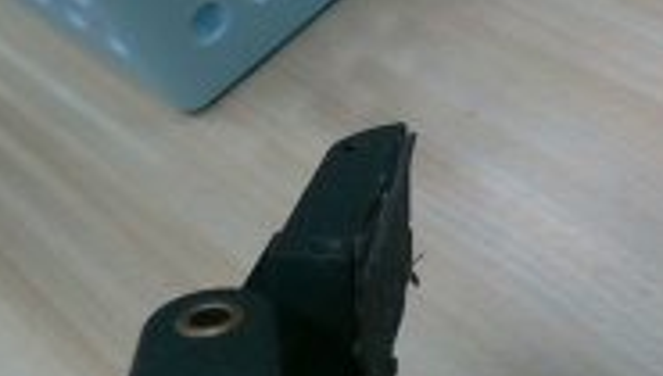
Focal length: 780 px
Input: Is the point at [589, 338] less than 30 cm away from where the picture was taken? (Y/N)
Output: Y
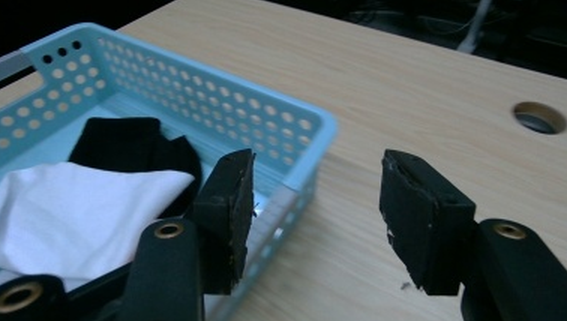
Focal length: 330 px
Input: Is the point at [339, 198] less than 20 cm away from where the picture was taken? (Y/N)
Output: N
